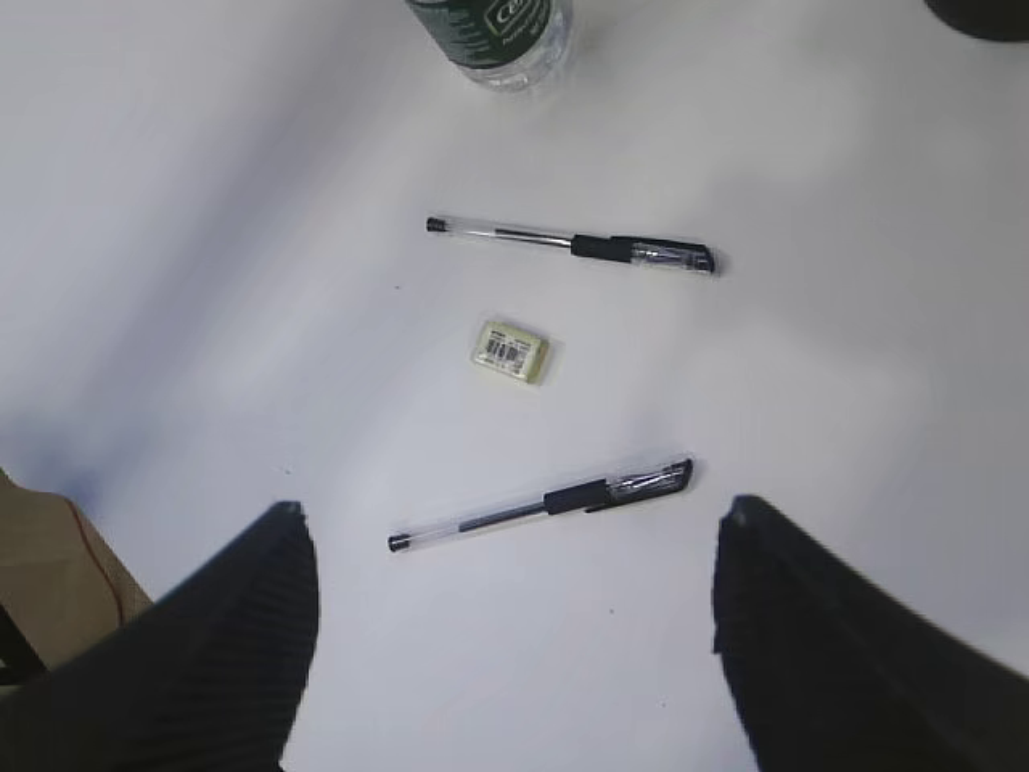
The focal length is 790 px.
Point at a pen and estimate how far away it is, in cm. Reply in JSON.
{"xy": [602, 494], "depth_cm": 34.9}
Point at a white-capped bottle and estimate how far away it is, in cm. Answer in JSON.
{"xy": [505, 44], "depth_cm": 37.1}
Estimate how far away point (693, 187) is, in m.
0.369
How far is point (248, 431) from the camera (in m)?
0.440
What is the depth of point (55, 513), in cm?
48.1
